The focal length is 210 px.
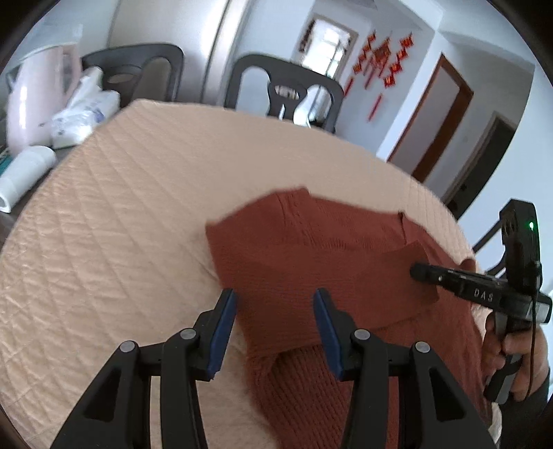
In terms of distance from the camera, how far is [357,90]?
2324mm

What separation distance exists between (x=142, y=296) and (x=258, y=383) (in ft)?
0.310

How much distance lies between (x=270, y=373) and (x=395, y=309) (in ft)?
0.439

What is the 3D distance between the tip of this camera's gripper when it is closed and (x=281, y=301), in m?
0.015

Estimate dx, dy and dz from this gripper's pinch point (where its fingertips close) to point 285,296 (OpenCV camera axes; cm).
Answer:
(0.8, 0.6, 1.4)

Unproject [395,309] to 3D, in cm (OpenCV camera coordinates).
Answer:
(11.6, 6.9, 17.2)

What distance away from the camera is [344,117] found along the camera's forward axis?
2656 millimetres

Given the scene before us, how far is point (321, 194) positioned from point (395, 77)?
101.22 inches

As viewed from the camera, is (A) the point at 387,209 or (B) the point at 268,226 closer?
(B) the point at 268,226

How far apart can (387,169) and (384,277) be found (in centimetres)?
43.8

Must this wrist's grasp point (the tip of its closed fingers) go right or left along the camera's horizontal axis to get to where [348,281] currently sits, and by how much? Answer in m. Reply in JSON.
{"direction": "right", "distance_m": 0.066}

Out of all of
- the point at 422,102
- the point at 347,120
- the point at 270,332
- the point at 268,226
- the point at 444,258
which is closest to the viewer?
the point at 270,332

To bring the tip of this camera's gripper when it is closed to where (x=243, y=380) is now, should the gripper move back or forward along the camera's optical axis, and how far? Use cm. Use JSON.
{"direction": "back", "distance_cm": 2.2}

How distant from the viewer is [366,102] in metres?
2.168

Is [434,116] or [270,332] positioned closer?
[270,332]

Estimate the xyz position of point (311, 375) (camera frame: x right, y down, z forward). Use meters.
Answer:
(0.024, 0.089, 0.116)

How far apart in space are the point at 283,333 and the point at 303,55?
145.87 inches

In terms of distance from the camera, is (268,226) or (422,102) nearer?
(268,226)

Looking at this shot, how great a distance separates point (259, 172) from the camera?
0.270m

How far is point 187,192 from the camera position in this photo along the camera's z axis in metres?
0.205

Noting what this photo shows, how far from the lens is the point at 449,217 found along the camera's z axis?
1.500 feet

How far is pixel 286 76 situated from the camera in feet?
1.788

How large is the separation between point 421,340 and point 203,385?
0.205m

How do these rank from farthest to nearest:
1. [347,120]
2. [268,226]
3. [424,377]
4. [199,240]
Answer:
[347,120] > [268,226] > [199,240] > [424,377]

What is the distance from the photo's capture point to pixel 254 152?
0.306m

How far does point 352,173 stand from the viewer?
0.374 meters

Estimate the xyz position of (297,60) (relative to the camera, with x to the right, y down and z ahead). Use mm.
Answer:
(362, -2631, 2346)
